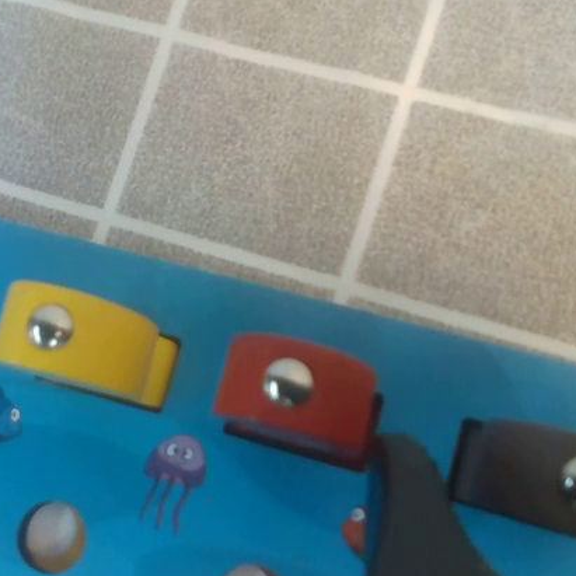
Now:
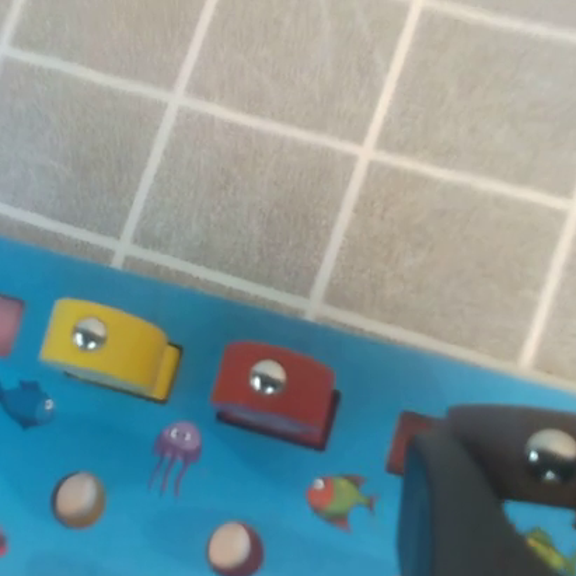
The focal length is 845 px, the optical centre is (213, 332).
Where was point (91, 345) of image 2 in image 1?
[53, 341]
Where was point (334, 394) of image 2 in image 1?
[376, 399]
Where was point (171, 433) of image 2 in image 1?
[168, 450]
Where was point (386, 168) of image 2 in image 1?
[433, 111]
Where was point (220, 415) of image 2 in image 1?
[230, 427]
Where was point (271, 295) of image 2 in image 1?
[291, 273]
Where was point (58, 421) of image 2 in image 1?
[26, 436]
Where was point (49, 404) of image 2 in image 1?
[16, 414]
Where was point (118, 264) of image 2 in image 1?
[101, 238]
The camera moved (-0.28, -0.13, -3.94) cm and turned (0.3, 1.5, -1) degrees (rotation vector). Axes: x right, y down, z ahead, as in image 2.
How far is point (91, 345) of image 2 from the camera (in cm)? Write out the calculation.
In image 1: (53, 341)
Lens distortion: small
Corrected for the turn = (53, 341) rotated by (-0.3, -1.5, 1) degrees = (30, 342)
Disparity in x = 30 - 91 = -61 px
Pixels from centre = 30 - 213 = -183 px
Depth = (focal length * move right - pixels from centre * move ahead) / disparity = (845 * (-0.28) - (-183) * (-3.94)) / (-61) = (-236.6 - 721.02) / (-61) = -957.62 / (-61) = 15.7 cm
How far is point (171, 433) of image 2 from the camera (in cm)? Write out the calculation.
In image 1: (168, 450)
Lens distortion: small
Corrected for the turn = (168, 450) rotated by (-0.3, -1.5, 1) degrees = (144, 454)
Disparity in x = 144 - 171 = -27 px
Pixels from centre = 144 - 213 = -69 px
Depth = (focal length * move right - pixels from centre * move ahead) / disparity = (845 * (-0.28) - (-69) * (-3.94)) / (-27) = (-236.6 - 271.86) / (-27) = -508.46 / (-27) = 18.8 cm
